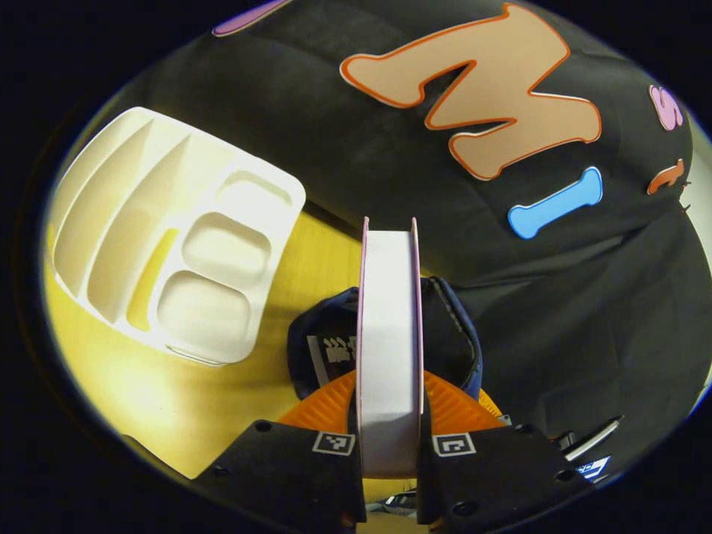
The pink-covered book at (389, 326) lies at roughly 12 cm from the camera.
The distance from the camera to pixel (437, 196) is 40 cm.
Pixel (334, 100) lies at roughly 24 cm from the camera.
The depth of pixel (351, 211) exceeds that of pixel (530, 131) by 24 cm.
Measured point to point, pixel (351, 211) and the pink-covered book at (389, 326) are 38 cm apart.
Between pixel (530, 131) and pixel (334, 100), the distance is 29 cm.
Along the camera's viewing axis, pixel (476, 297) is 77 cm out.
